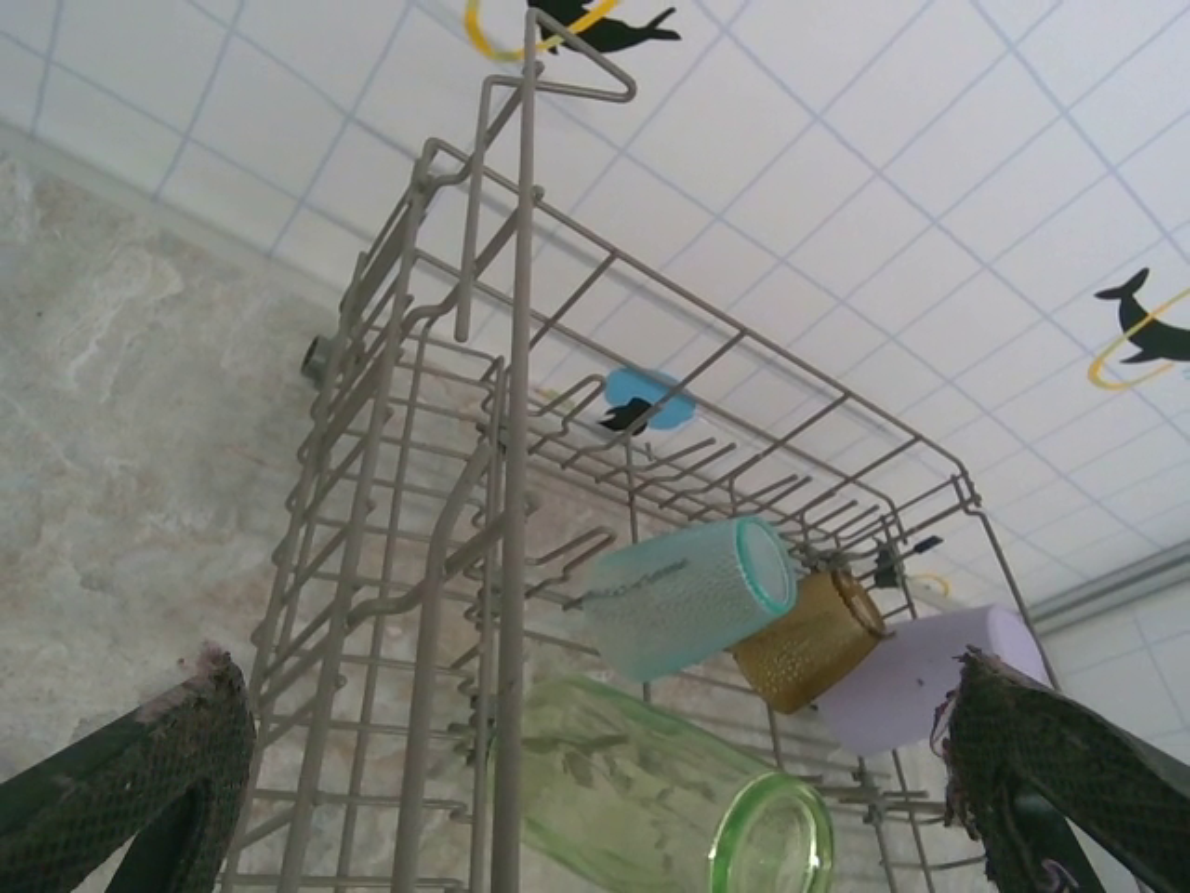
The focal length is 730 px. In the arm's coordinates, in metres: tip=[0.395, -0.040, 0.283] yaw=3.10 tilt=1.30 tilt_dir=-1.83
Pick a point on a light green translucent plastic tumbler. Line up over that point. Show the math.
Light green translucent plastic tumbler: pixel (638, 799)
Going straight down, the gripper lands: below the picture
Offset right in the picture ~ 0.138 m
Offset up in the picture ~ 0.052 m
Picture right, in the arm's axes = (cos(yaw), sin(yaw)) = (cos(3.10), sin(3.10)) = (-0.999, 0.042)
Picture up, in the arm's axes = (-sin(yaw), cos(yaw)) = (-0.042, -0.999)
Move = offset right * picture right + offset up * picture up = 0.138 * (-0.999, 0.042) + 0.052 * (-0.042, -0.999) = (-0.140, -0.046) m
Goal = tip + move = (0.395, -0.040) + (-0.140, -0.046) = (0.255, -0.086) m
Length of the move = sqrt((-0.140)**2 + (-0.046)**2) = 0.147 m
Lined up to begin with (within 0.02 m)? 0.147 >= 0.02, so no
